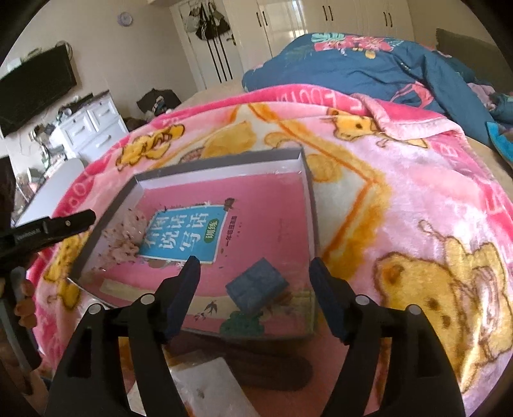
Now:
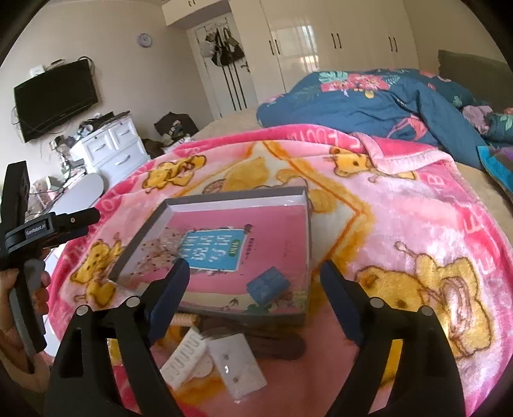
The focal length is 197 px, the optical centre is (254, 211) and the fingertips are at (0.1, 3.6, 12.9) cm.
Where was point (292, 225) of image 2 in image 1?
[288, 198]
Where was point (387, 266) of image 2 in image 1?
[413, 253]
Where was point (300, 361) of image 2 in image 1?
[305, 392]
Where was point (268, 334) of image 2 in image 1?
[261, 357]
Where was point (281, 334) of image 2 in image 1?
[278, 357]
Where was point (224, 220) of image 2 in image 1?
[201, 195]
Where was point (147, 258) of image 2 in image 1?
[109, 249]
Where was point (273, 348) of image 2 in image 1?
[268, 376]
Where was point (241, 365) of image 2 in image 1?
[224, 403]
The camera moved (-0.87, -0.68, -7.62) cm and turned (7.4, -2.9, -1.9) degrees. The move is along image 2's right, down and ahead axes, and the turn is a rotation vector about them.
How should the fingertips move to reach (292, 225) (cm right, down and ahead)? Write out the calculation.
In image 1: (288, 198)
Lens distortion: small
Without the rotation = (288, 198) rotated by (-7.4, 2.9, 1.9) degrees = (298, 225)
Shift in x = 298 − 292 = 6 px, too small to triangulate
Depth ≈ 31.4 cm
Right of the camera ≈ 6.1 cm
Down from the camera ≈ 2.4 cm
Offset = (right, down, depth) − fingertips = (6.1, 2.4, 31.4) − (0.1, 3.6, 12.9) = (6.0, -1.2, 18.5) cm
Would the fingertips close on that exact spot? no
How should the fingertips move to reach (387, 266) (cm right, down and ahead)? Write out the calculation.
In image 1: (413, 253)
Lens distortion: too large to triangulate
Depth ≈ 20.8 cm
Right of the camera ≈ 17.3 cm
Down from the camera ≈ 7.2 cm
Offset = (right, down, depth) − fingertips = (17.3, 7.2, 20.8) − (0.1, 3.6, 12.9) = (17.2, 3.6, 7.9) cm
Would the fingertips close on that exact spot? no
